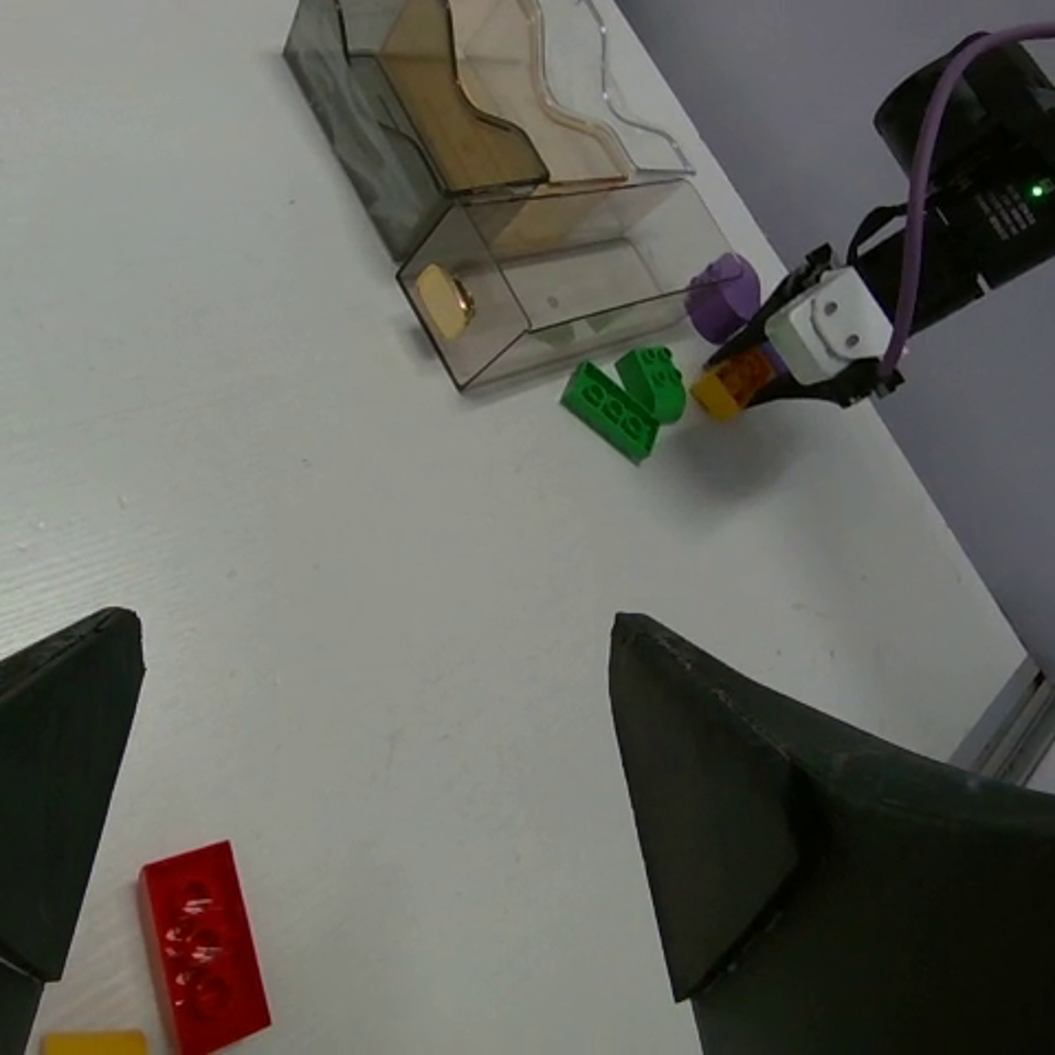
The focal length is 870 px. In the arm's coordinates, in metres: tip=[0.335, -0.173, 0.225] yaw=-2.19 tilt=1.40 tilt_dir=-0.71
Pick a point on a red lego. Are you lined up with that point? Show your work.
Red lego: at (201, 944)
Going straight down, the gripper lands at: (106, 821)
Gap right in the picture ≈ 0.036 m
Gap up in the picture ≈ -0.040 m
Picture right, in the arm's axes = (cos(yaw), sin(yaw)) = (cos(-2.19), sin(-2.19)) = (-0.580, -0.814)
Picture up, in the arm's axes = (-sin(yaw), cos(yaw)) = (0.814, -0.580)
Move = gap right × picture right + gap up × picture up = 0.036 × (-0.580, -0.814) + (-0.040) × (0.814, -0.580) = (-0.053, -0.006) m
Target = tip + move = (0.335, -0.173) + (-0.053, -0.006) = (0.282, -0.179) m
Length of the move = √((-0.053)² + (-0.006)²) = 0.053 m
Lined up (within 0.02 m)? 0.053 ≥ 0.02, so no
